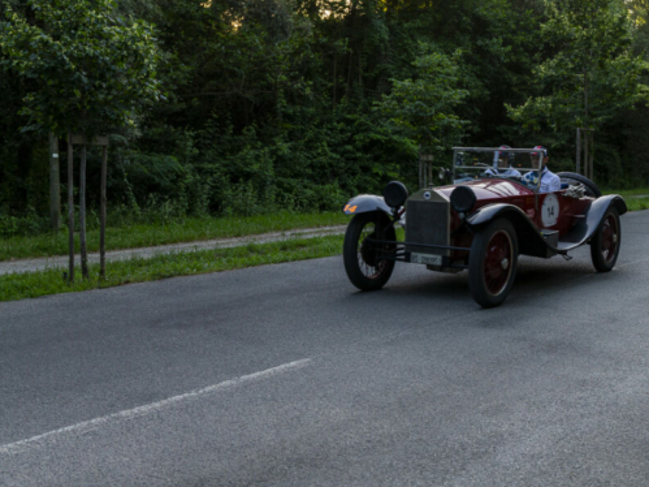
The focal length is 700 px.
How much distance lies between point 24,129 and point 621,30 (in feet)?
62.7

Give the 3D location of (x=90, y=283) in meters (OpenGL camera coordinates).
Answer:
(-3.21, -0.54, -9.69)

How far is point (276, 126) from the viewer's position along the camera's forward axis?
26272 millimetres

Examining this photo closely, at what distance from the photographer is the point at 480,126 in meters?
36.4

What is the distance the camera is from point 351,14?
29.8 metres

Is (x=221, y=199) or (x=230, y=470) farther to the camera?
(x=221, y=199)

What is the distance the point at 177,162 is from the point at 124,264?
10.1m

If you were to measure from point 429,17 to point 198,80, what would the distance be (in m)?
13.2

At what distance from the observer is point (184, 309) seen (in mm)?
8039

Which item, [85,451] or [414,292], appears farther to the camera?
[414,292]

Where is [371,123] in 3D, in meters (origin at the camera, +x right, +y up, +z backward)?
(1.90, 4.88, -28.41)

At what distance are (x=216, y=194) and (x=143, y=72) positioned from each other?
11861mm

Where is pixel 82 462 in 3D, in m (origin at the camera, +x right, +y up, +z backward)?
(-1.33, -1.21, -3.89)

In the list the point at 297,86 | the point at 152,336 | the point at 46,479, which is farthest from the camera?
the point at 297,86

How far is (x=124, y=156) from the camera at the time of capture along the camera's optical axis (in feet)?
64.9

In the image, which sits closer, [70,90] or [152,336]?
[152,336]

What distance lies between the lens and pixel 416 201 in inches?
335

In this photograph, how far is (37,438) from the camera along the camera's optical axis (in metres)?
4.24

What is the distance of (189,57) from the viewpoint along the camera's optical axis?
76.5 feet

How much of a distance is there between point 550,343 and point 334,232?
35.0 feet

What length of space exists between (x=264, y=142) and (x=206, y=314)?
60.3 feet

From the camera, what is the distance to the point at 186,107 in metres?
24.4

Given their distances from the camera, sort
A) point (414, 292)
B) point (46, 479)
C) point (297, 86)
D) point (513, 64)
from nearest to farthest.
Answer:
point (46, 479) < point (414, 292) < point (297, 86) < point (513, 64)
